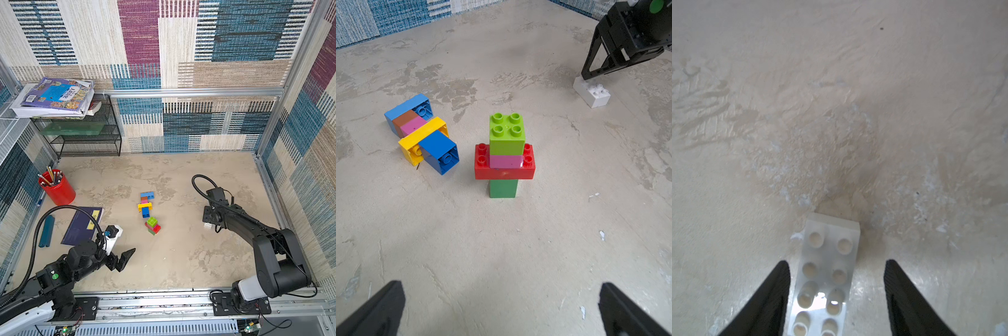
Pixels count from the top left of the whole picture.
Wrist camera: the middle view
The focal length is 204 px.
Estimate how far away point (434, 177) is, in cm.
26.2
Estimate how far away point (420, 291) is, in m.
0.19
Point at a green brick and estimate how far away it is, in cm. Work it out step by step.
Location: (503, 188)
Edge pixels: (489, 188), (517, 188)
Size in pixels = 517 - 489 = 28 px
Physical size ≈ 3.2 cm
Distance = focal length * physical size / size in pixels = 204 * 3.2 / 28 = 23.3 cm
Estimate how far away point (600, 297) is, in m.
0.10
